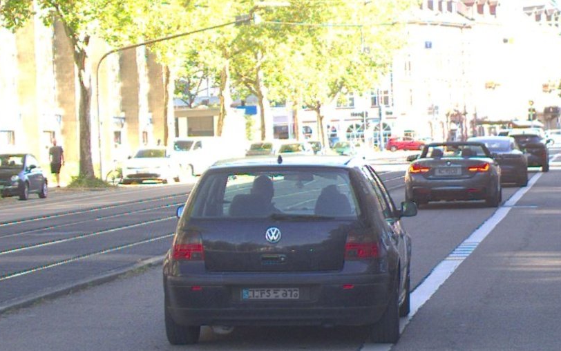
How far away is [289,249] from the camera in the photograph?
53.1ft

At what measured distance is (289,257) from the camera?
1618 cm

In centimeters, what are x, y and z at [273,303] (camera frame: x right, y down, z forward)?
(-5, 87, 1619)

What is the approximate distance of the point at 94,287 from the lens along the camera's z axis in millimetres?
23255

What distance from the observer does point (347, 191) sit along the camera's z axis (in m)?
16.4

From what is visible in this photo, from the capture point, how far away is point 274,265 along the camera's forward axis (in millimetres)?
16216

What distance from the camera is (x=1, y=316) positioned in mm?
19591

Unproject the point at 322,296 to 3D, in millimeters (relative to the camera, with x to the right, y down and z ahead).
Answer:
(287, 812, 15921)

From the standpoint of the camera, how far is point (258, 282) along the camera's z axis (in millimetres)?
16064

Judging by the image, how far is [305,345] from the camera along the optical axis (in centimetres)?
1686

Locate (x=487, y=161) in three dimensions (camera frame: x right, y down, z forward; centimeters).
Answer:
(402, -27, 4584)

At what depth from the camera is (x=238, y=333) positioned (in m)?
16.5
